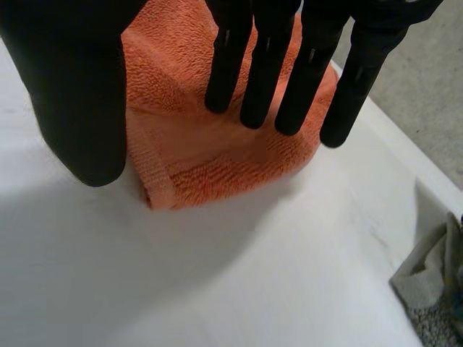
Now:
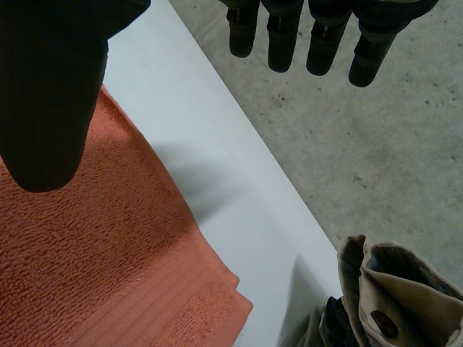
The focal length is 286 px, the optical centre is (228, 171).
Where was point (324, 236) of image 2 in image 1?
[439, 171]
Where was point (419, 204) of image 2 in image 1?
out of view
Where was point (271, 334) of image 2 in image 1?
[406, 232]
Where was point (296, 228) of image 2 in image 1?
[408, 157]
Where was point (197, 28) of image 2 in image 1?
out of view
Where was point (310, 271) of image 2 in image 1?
[433, 194]
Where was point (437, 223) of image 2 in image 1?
out of view
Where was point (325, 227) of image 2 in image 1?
[440, 162]
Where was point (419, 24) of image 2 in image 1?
out of view
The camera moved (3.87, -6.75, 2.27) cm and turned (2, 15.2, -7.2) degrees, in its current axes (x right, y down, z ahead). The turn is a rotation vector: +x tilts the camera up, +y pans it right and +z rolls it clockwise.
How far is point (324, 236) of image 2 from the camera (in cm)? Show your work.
Same point in image 1: (439, 171)
Lens distortion: small
Corrected for the turn = (439, 171) rotated by (-2, -15.2, 7.2) degrees = (338, 199)
Shift in y = 199 - 236 = -37 px
Pixels from centre = 199 - 171 = 28 px
Depth = (focal length · move down - pixels from centre · move ahead) / shift = (286 · (-6.75) - 28 · 2.27) / (-37) = (-1930.5 - 63.56) / (-37) = -1994.06 / (-37) = 53.9 cm
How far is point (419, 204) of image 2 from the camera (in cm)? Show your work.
Same point in image 1: out of view, so can't triangulate
Estimated depth ≈ 48.6 cm
